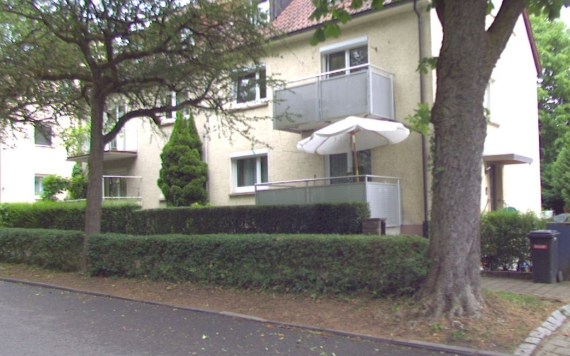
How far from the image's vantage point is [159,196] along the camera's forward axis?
22.2 meters

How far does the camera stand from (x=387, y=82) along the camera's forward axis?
49.1 feet

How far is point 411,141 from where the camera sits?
48.8ft

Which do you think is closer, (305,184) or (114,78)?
(114,78)

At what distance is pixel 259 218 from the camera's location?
14254 mm

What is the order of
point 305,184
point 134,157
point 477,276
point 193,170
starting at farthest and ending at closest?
point 134,157 → point 193,170 → point 305,184 → point 477,276

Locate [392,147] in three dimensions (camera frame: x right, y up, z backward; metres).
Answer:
(3.06, 0.84, -15.25)

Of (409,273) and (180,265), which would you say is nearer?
(409,273)

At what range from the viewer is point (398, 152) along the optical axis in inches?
595

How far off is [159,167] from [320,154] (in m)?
9.18

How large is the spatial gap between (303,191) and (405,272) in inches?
316

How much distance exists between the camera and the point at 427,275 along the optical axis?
663cm

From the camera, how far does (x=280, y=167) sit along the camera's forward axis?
17981 mm

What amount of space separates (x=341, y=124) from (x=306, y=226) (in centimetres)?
270

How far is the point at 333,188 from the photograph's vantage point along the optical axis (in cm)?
1422

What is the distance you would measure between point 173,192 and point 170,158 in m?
1.19

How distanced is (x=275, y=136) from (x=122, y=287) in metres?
8.60

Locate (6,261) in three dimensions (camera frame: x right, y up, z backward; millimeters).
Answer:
(-7352, -2183, -15241)

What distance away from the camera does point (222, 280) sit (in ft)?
32.4

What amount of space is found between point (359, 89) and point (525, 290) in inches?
297

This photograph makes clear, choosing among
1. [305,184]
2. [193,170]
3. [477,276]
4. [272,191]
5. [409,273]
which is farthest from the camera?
[193,170]

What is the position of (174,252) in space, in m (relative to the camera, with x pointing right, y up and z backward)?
(-2.07, -1.37, -10.54)

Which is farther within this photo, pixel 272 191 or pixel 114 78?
pixel 272 191
